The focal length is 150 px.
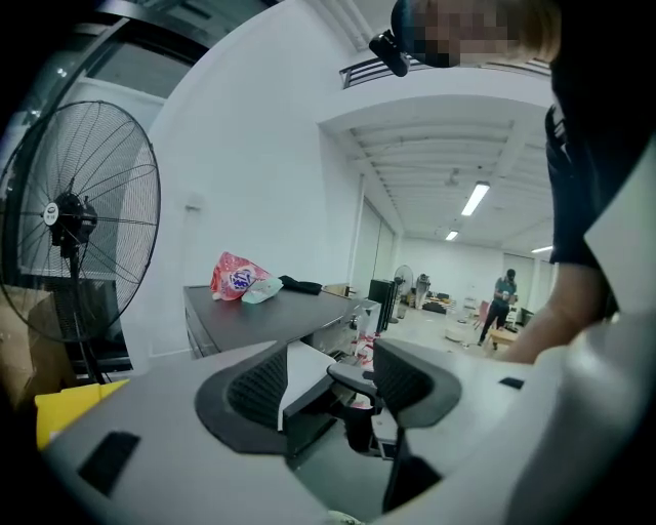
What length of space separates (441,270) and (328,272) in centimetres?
438.4

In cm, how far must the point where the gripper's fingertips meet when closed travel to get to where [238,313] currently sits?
39.6

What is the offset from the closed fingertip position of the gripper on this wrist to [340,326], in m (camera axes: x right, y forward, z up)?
(0.028, 0.396, -0.165)

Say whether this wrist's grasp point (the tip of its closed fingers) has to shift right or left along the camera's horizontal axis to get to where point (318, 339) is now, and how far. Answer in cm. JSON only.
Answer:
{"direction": "left", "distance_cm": 4.0}

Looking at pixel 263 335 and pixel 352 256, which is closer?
pixel 263 335

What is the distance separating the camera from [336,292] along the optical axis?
79.12 inches

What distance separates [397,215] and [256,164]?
4313mm

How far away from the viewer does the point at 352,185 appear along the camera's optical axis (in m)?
2.16

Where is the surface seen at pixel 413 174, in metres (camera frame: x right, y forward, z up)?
(1.487, 2.340, 1.580)

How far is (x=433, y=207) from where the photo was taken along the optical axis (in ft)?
10.77

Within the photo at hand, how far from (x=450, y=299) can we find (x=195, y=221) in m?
5.90

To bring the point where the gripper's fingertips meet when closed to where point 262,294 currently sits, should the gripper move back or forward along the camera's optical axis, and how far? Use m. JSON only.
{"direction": "forward", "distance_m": 0.395}

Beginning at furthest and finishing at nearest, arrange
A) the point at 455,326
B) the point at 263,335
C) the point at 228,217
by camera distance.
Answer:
1. the point at 455,326
2. the point at 228,217
3. the point at 263,335

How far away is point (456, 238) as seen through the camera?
4.42 metres

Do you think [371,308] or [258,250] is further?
[371,308]

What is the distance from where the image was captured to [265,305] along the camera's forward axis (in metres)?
0.49

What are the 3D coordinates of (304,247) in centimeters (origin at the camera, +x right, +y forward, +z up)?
(-24.8, 149.1, 15.2)

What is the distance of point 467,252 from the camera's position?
4.03 metres

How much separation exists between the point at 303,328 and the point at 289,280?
488 mm

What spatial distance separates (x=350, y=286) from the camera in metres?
2.32

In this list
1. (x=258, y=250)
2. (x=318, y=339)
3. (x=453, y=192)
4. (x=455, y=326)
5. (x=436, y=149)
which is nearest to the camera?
(x=318, y=339)

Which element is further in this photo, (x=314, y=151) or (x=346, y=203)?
(x=346, y=203)

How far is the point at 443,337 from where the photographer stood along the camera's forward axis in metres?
2.56

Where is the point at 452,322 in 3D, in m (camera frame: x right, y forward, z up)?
(3.312, 3.387, -1.612)

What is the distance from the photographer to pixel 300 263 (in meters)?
1.47

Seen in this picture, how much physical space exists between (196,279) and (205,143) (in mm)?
803

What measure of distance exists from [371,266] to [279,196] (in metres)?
3.05
